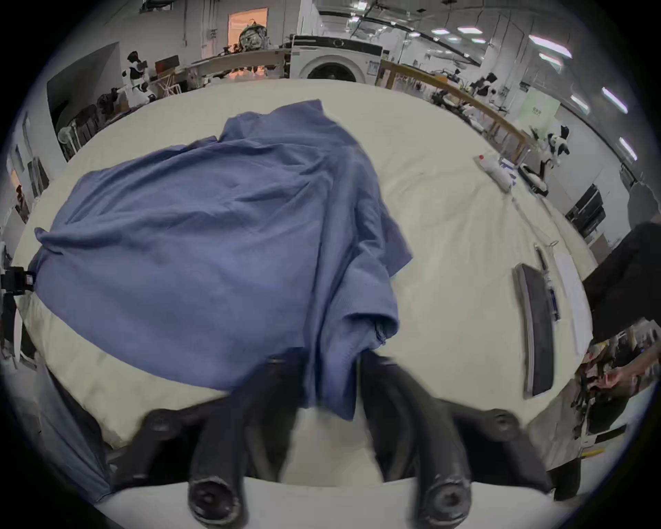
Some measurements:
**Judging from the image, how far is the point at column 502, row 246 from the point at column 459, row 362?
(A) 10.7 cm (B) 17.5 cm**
(B)

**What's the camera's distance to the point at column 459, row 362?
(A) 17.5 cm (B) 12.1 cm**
(B)

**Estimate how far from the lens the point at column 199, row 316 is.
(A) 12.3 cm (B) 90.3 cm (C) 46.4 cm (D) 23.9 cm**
(A)

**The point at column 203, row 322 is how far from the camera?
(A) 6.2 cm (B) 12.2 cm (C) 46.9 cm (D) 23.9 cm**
(B)

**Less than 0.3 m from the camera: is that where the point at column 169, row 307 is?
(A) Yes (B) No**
(A)

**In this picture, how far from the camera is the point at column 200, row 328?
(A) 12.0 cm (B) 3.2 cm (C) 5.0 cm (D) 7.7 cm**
(A)

